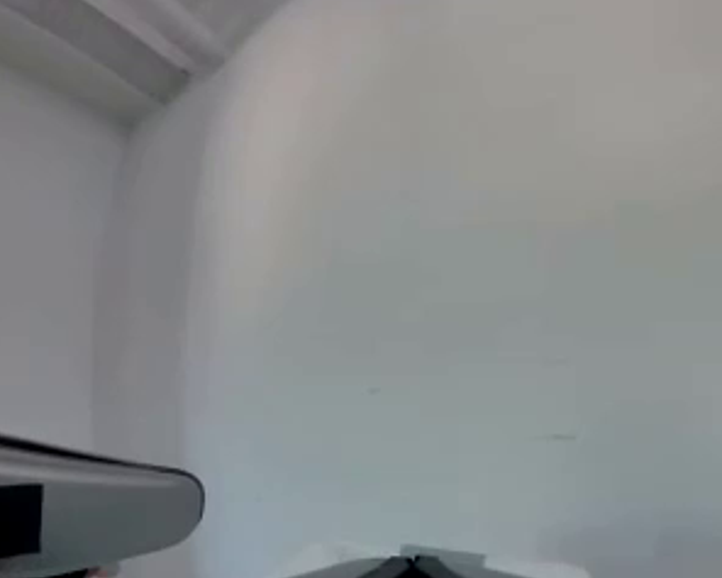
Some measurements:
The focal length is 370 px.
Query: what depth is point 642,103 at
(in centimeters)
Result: roughly 46.7 centimeters
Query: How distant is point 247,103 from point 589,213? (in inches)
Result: roughly 32.8 inches
